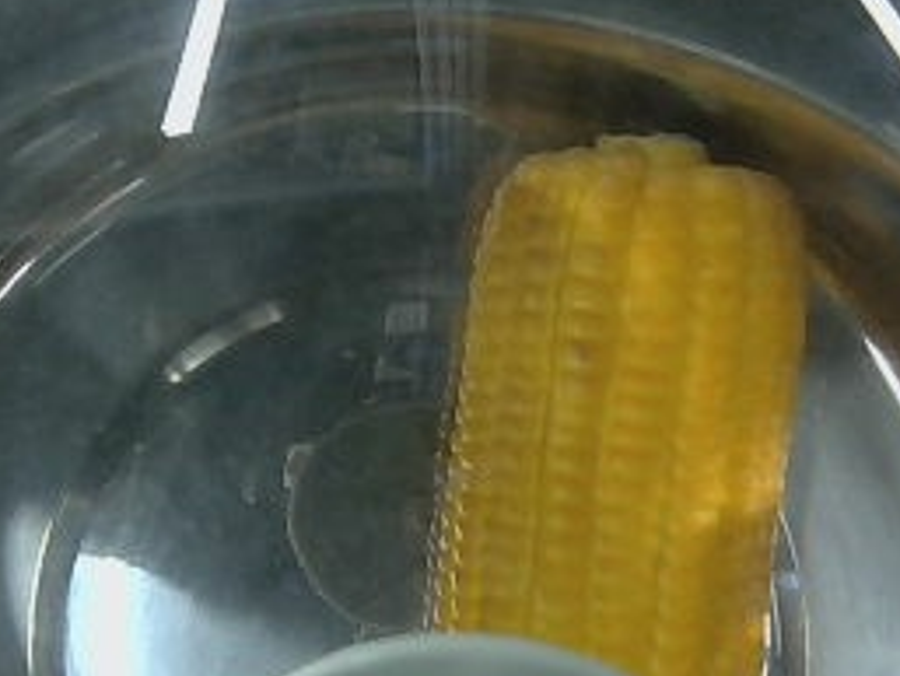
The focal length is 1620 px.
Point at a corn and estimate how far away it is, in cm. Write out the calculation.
Position in the image: (639, 285)
Endpoints: (455, 411), (785, 453)
Apparent span = √((785 - 455)² + (453 - 411)²) = 333 px
Physical span ≈ 4.9 cm
Distance = focal length × physical span / apparent span = 1620 × 4.9 / 333 = 23.8 cm
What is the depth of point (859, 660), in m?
0.26
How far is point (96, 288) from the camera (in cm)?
24.9
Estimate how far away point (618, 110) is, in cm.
22.9
